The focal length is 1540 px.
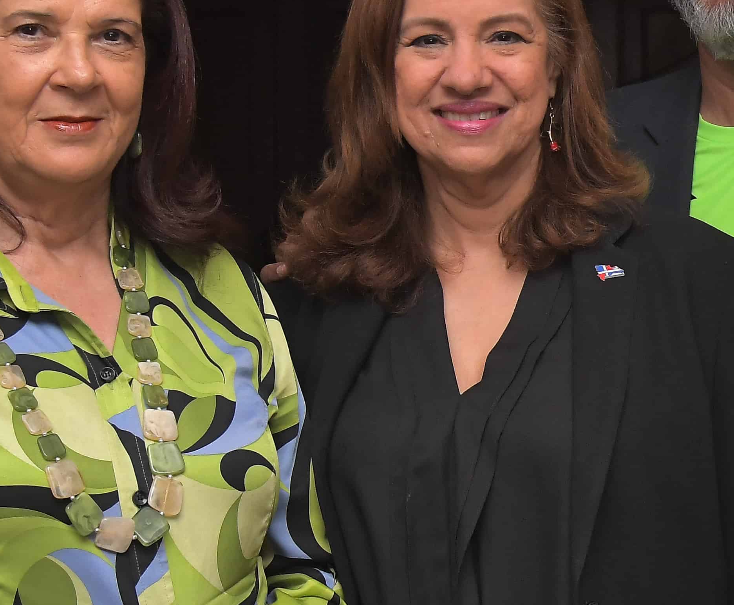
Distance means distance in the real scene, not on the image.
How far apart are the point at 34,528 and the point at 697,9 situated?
5.11 feet

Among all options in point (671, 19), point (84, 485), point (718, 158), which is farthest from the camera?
point (671, 19)

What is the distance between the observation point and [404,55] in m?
2.10

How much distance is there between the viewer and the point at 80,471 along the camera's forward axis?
5.51 ft

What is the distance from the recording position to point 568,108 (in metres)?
2.15

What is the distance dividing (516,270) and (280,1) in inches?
224

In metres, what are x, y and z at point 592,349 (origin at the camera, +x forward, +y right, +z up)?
(1.95, 0.29, -0.06)

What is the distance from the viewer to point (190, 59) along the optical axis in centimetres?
202

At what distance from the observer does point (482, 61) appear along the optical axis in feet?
6.72

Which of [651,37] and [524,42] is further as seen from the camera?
[651,37]

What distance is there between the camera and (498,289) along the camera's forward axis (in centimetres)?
209

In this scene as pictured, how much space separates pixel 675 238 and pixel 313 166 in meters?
5.58

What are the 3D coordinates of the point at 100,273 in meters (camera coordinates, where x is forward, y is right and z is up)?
(1.90, -0.32, 0.03)

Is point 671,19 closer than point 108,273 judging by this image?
No

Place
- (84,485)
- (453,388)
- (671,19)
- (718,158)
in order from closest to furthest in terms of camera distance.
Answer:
(84,485)
(453,388)
(718,158)
(671,19)

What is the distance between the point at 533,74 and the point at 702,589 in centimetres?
72

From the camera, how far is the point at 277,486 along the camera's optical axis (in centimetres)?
186

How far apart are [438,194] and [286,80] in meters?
5.50

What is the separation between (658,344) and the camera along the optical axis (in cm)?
196

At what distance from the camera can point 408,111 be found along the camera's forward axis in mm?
2097

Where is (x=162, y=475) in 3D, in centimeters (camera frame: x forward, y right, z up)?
(173, -23, -19)

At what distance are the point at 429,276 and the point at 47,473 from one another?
0.66 m

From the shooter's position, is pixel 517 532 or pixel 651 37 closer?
pixel 517 532
